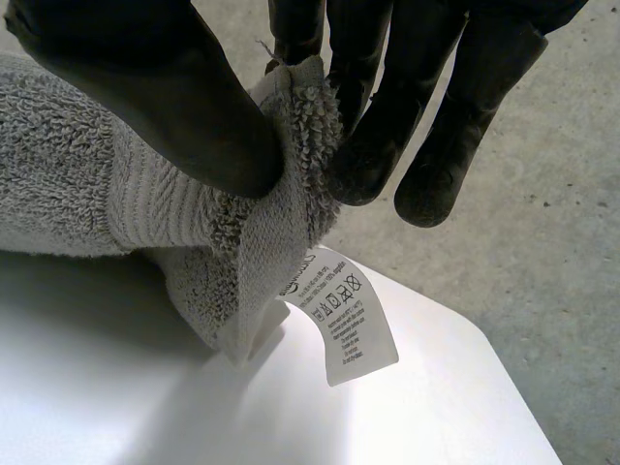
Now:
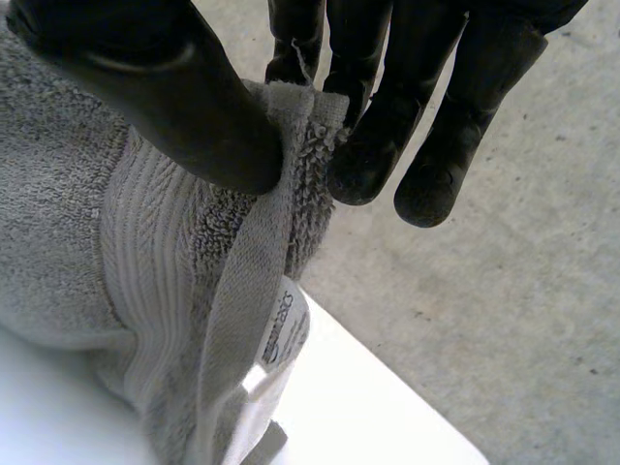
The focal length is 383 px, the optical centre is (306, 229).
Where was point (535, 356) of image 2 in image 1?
[493, 206]
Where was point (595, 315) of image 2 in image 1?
[539, 148]
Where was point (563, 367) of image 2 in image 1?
[519, 208]
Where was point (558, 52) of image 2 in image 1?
out of view
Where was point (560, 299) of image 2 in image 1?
[506, 142]
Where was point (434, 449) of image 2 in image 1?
[422, 317]
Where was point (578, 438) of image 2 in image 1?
[542, 270]
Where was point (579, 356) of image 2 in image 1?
[532, 193]
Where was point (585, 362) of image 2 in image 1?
[538, 198]
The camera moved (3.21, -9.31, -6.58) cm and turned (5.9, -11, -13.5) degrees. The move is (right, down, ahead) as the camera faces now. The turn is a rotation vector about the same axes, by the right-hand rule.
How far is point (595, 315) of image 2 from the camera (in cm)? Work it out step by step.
Match in image 1: (539, 148)
Lens distortion: small
Without the rotation = (539, 148) rotated by (-5.9, 11, 13.5) degrees = (661, 253)
Shift in x = 661 - 595 = 66 px
Pixels from centre = 661 - 306 = 355 px
Depth = (focal length × move right - pixels from centre × move ahead) / shift = (383 × 3.21 - 355 × (-6.58)) / 66 = (1229.43 - (-2335.9)) / 66 = 3565.33 / 66 = 54.0 cm
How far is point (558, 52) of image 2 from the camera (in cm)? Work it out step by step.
Match in image 1: out of view, so can't triangulate
Depth ≈ 54.4 cm
